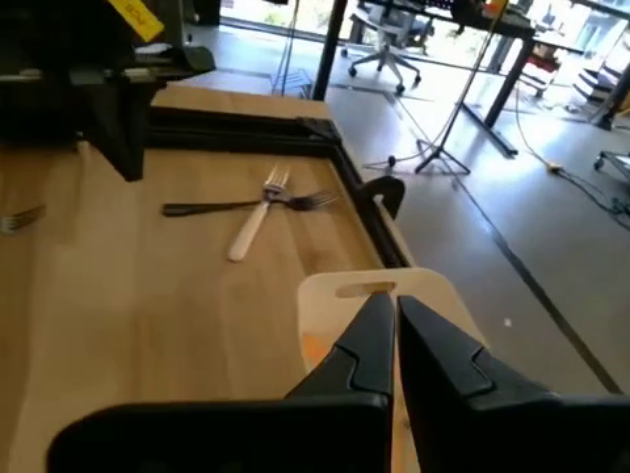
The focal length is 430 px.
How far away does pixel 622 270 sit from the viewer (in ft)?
7.12

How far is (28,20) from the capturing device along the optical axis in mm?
290

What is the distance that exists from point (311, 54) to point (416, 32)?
826mm

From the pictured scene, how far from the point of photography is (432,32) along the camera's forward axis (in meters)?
3.18

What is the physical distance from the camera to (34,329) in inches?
13.80

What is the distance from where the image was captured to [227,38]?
3.16 meters

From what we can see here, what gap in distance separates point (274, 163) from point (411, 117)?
2.63 metres

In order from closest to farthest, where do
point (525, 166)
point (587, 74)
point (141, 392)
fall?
point (141, 392) → point (525, 166) → point (587, 74)

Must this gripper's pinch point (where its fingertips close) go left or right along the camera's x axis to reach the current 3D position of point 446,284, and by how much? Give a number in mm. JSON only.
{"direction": "right", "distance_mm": 93}

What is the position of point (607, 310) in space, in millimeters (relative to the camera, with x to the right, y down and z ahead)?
(1397, 357, 1882)

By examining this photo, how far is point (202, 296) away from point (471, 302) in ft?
5.12

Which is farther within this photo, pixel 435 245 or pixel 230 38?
pixel 230 38

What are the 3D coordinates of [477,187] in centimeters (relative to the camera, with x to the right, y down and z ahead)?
(98.8, -30.0, 249.8)

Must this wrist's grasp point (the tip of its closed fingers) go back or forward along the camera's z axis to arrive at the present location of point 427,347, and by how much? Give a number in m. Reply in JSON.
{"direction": "back", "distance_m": 0.035}

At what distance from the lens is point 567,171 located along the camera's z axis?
116.61 inches

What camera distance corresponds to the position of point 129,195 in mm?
485

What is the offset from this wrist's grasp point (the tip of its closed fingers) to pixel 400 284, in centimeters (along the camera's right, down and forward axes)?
(5.4, 2.4, 26.4)

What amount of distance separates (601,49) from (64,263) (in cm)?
545.3

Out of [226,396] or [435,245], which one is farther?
[435,245]

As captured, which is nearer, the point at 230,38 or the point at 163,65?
the point at 163,65

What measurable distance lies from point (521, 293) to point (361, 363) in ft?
6.67

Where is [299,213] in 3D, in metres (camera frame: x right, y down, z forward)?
(-0.017, -0.028, 0.525)

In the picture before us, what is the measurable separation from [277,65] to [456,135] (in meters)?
1.36

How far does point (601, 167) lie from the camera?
3.14 metres

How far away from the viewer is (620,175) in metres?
3.10

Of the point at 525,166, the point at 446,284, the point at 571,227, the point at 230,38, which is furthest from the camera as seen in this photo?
the point at 230,38

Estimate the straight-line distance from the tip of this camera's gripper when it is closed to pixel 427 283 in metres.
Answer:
0.27
